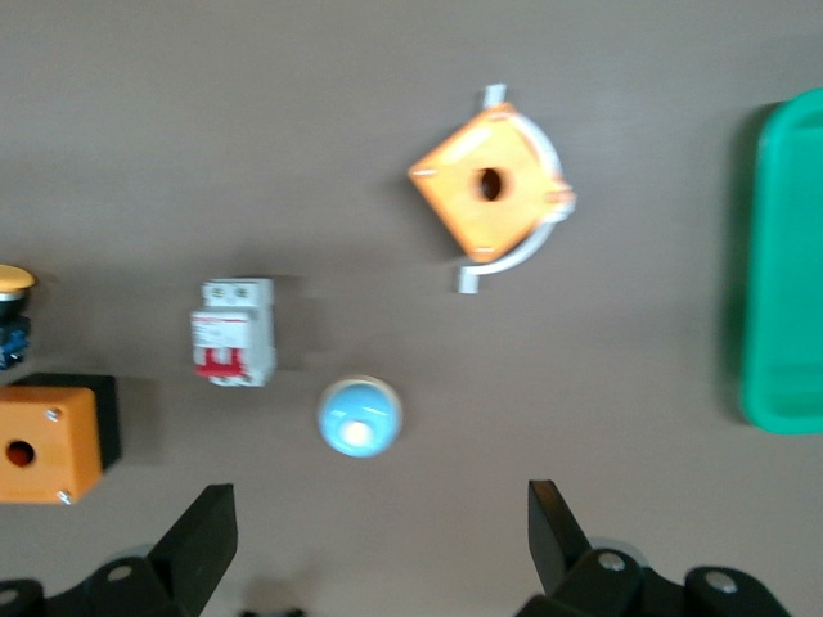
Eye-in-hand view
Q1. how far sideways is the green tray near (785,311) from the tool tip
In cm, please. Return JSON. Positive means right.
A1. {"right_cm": 32.0}

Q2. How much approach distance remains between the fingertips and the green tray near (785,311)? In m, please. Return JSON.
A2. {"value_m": 0.246}

